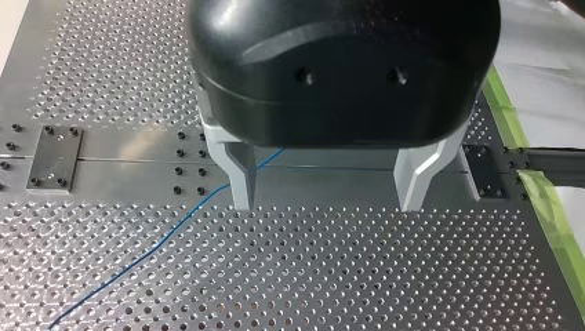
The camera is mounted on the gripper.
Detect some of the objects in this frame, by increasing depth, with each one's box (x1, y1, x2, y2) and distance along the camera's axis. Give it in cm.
- metal plate: [26, 126, 83, 193], 54.2 cm
- metal plate: [0, 0, 584, 331], 55.8 cm
- green tape: [519, 171, 585, 321], 65.3 cm
- black metal bracket: [462, 145, 508, 200], 66.6 cm
- black metal bracket: [527, 149, 585, 188], 71.6 cm
- green tape: [483, 66, 530, 149], 73.2 cm
- white paper sheet: [494, 0, 585, 149], 86.8 cm

